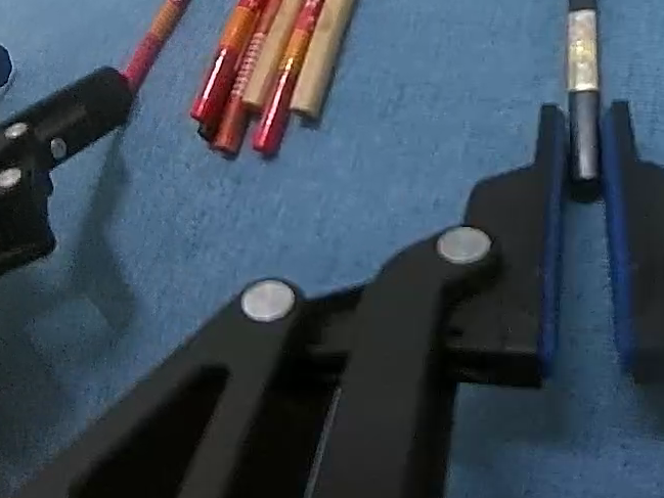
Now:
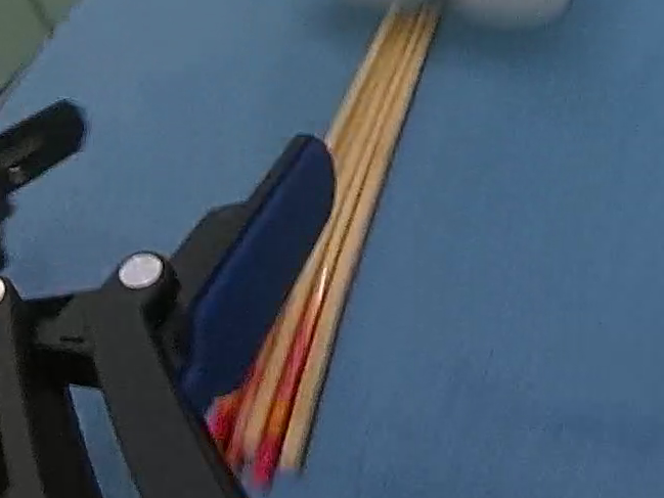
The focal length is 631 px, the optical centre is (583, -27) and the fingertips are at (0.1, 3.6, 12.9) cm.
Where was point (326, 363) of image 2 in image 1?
out of view
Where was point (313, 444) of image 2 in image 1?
[341, 72]
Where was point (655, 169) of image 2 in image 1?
out of view
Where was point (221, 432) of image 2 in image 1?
[218, 90]
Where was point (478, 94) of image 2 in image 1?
out of view
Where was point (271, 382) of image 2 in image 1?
[288, 9]
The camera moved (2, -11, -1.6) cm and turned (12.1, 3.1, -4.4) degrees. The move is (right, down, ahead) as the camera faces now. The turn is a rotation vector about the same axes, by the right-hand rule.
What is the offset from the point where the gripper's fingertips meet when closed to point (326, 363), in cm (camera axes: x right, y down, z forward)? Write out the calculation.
Same point in image 1: out of view, so can't triangulate
Estimated depth ≈ 18.0 cm
Right of the camera ≈ -9.2 cm
Down from the camera ≈ 13.9 cm
From the fingertips = (right, down, depth) - fingertips = (-9.2, 13.9, 18.0) - (0.1, 3.6, 12.9) = (-9.3, 10.3, 5.1) cm
Between the fingers? no
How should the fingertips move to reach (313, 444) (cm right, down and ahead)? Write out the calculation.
Same point in image 1: (341, 72)
Lens distortion: too large to triangulate
Estimated depth ≈ 15.5 cm
Right of the camera ≈ -9.2 cm
Down from the camera ≈ 16.1 cm
From the fingertips = (right, down, depth) - fingertips = (-9.2, 16.1, 15.5) - (0.1, 3.6, 12.9) = (-9.3, 12.5, 2.6) cm
Between the fingers? no
